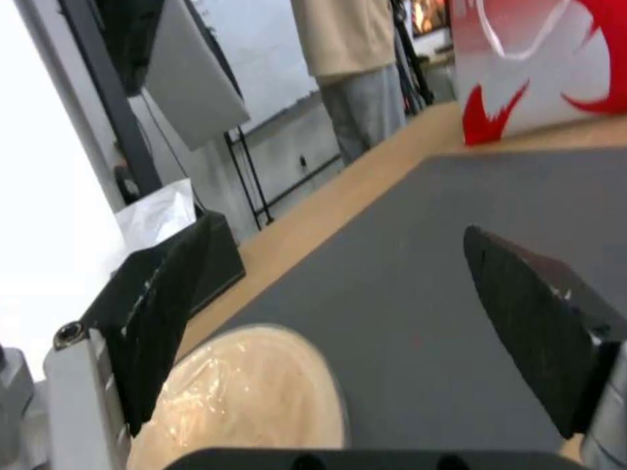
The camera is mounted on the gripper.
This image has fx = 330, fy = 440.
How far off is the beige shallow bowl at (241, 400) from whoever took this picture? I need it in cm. approximately 29 centimetres
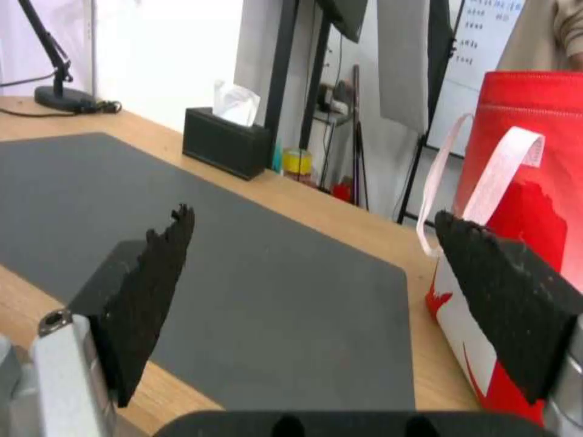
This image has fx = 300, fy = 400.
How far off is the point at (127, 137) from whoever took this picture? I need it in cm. approximately 81 centimetres
